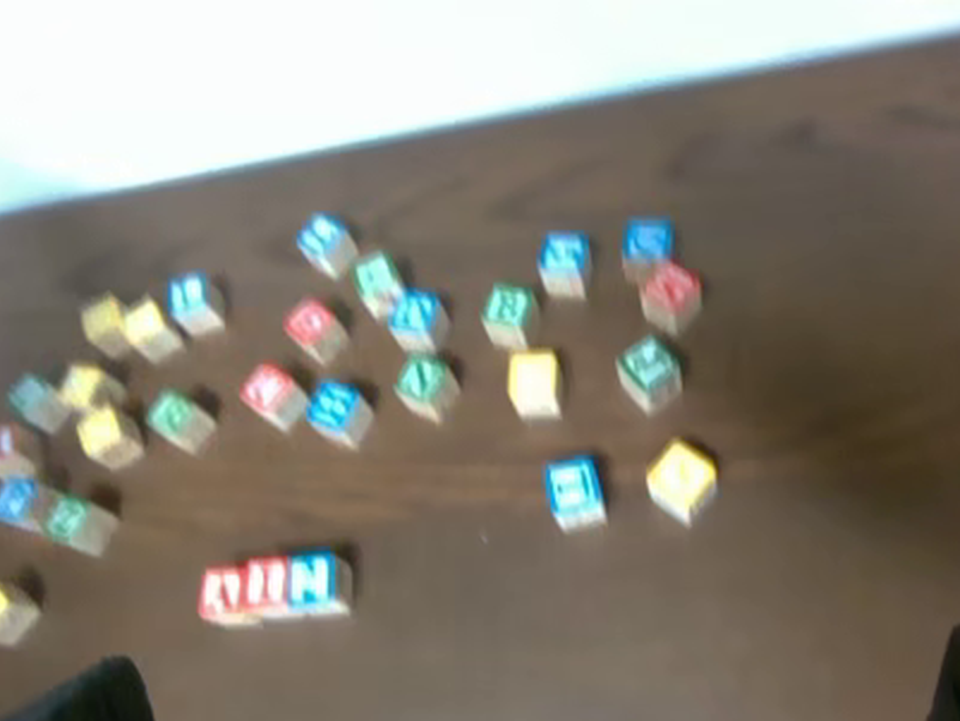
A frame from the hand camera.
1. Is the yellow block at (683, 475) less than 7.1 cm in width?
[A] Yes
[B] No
A
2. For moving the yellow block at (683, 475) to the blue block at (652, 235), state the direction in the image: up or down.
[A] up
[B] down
A
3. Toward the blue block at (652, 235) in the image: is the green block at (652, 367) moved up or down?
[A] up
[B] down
A
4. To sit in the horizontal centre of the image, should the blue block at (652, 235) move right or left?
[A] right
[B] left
B
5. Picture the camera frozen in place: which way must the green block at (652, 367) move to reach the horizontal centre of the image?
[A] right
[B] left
B
